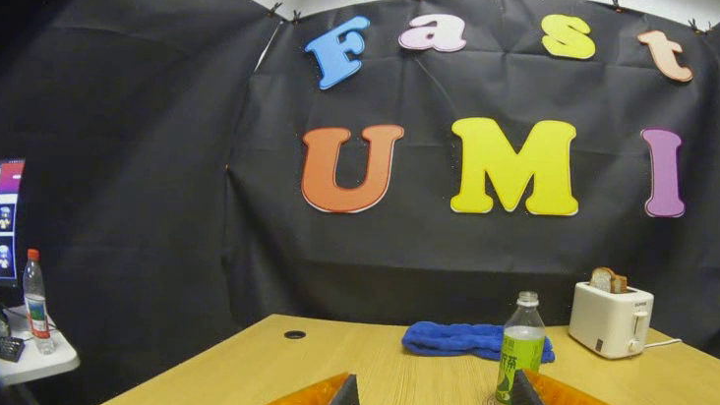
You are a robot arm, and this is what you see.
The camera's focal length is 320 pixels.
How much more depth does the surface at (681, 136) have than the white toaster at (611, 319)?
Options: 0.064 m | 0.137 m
0.137 m
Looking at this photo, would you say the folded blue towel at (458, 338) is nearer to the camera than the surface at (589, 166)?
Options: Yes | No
Yes
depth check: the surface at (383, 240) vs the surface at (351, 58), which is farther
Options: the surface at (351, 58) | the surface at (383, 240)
the surface at (351, 58)
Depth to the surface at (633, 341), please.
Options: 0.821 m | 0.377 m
0.377 m
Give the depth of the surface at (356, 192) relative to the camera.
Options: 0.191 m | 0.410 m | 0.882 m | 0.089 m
0.882 m
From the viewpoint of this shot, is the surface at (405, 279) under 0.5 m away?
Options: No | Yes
No
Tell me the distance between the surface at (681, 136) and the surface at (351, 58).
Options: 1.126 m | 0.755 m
1.126 m
